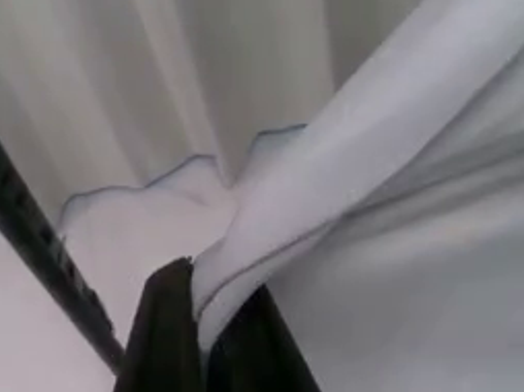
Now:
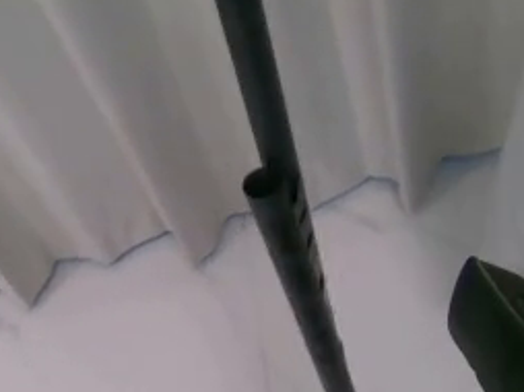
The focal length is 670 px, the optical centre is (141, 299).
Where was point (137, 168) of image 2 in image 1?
out of view
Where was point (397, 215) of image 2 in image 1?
[218, 188]
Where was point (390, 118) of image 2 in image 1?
[199, 100]
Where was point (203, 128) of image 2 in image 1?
[33, 115]
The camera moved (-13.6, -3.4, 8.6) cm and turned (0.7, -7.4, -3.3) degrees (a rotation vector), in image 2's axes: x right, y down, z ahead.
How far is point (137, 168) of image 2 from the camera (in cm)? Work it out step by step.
In image 1: out of view, so can't triangulate
Depth by eye: about 118.1 cm
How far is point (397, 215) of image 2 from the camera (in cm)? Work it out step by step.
In image 1: (218, 188)
Lens distortion: small
Without the rotation = (218, 188) rotated by (-0.7, 7.4, 3.3) degrees = (313, 201)
Parallax in x = 313 - 397 = -84 px
Pixels from centre = 313 - 141 = 172 px
Depth = (focal length * move right - pixels from centre * move ahead) / parallax = (670 * (-13.6) - 172 * 8.6) / (-84) = (-9112 - 1479.2) / (-84) = -10591.2 / (-84) = 126.1 cm
